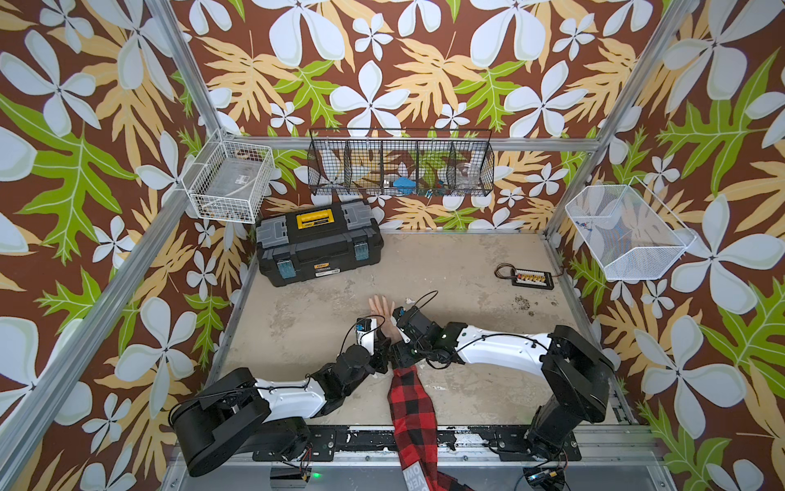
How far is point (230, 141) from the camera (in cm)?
92.2
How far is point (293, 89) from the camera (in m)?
0.837
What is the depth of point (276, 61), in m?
0.786
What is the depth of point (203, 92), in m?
0.831
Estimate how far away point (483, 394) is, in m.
0.840
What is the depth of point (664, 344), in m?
0.732
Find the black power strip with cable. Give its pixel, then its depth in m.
(532, 279), 1.070 m
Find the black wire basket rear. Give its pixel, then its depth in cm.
(369, 162), 99.5 cm
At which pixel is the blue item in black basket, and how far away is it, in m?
(405, 186), 0.958 m
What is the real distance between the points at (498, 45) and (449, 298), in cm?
73.8
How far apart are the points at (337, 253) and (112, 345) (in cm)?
57.7
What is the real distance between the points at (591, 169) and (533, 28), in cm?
50.4
